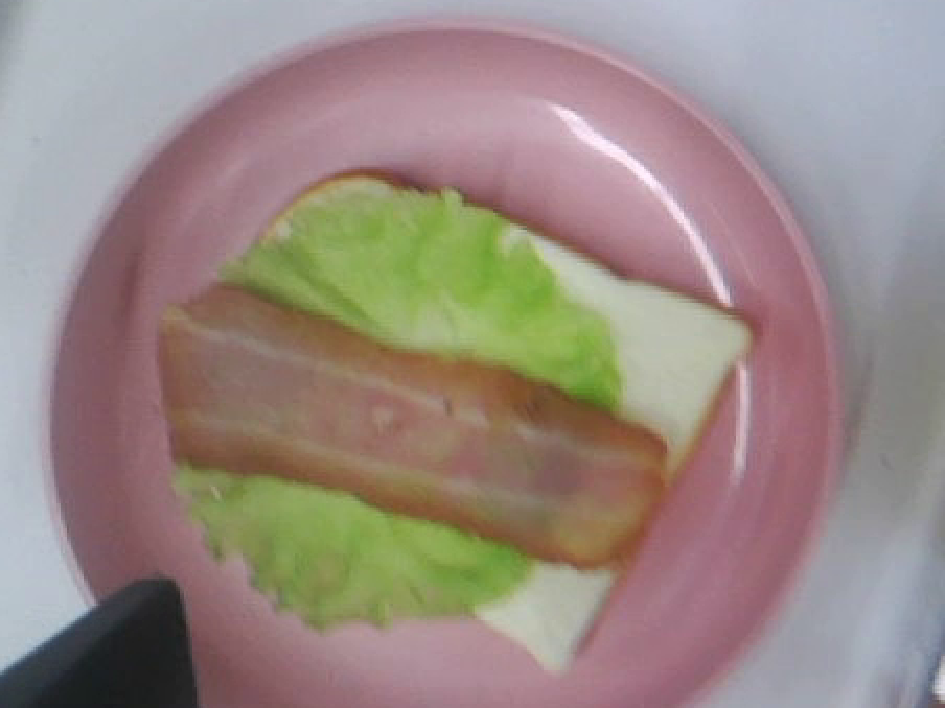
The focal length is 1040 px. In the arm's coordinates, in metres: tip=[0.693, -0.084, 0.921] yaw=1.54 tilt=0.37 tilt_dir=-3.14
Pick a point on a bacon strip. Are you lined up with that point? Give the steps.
Bacon strip: at (415, 425)
Spot straight below the gripper: (556, 495)
Gap right in the picture ≈ -0.036 m
Gap up in the picture ≈ 0.017 m
Picture right, in the arm's axes = (cos(yaw), sin(yaw)) = (cos(1.54), sin(1.54)) = (0.031, 1.000)
Picture up, in the arm's axes = (-sin(yaw), cos(yaw)) = (-1.000, 0.031)
Move = gap right × picture right + gap up × picture up = -0.036 × (0.031, 1.000) + 0.017 × (-1.000, 0.031) = (-0.018, -0.035) m
New position = tip + move = (0.693, -0.084) + (-0.018, -0.035) = (0.675, -0.119) m
Length of the move = √((-0.018)² + (-0.035)²) = 0.039 m
Lined up (within 0.02 m)? 0.039 ≥ 0.02, so no
